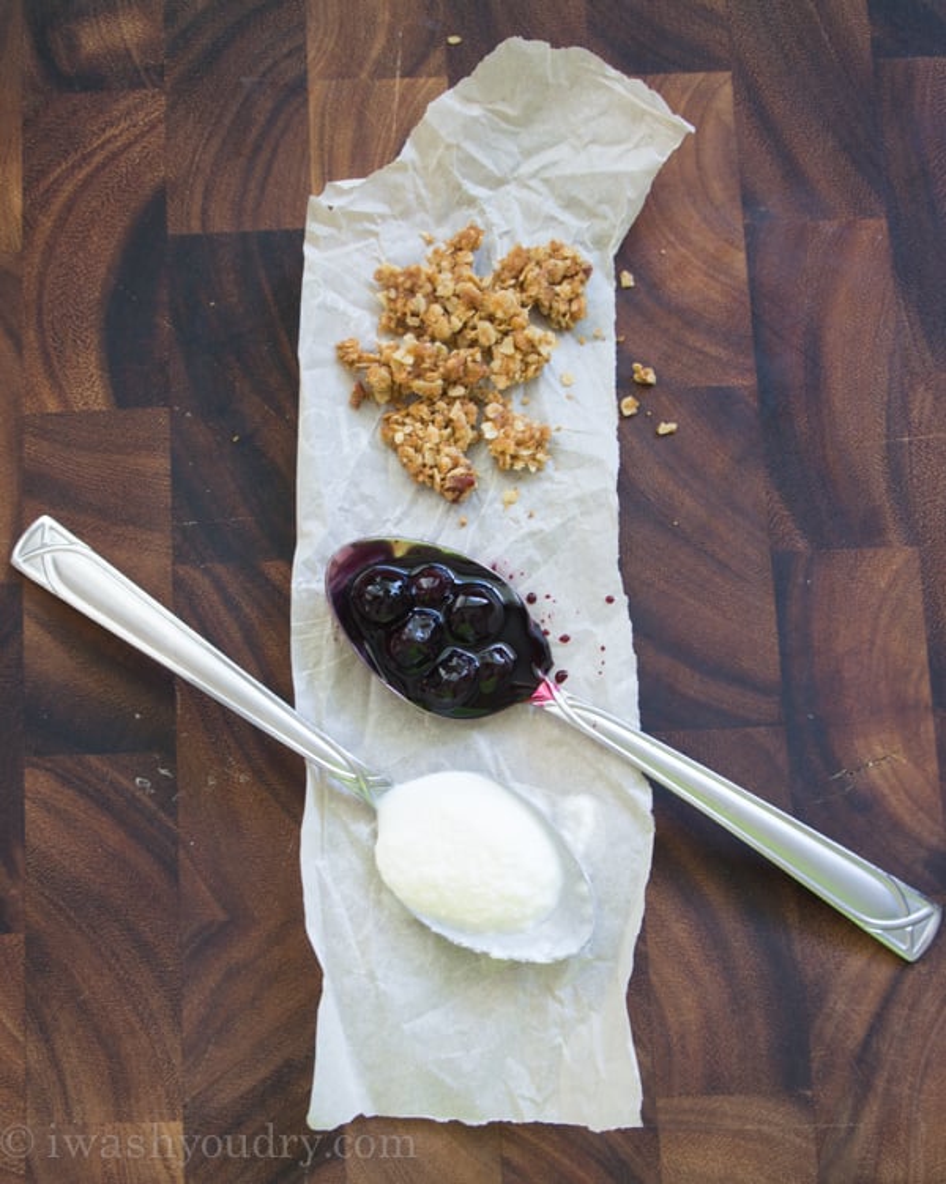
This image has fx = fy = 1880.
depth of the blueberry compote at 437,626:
0.494 m
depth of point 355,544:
0.498 m
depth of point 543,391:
0.512 m
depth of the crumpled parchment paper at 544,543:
0.507 m
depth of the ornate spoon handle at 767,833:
0.493 m
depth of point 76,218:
0.518 m
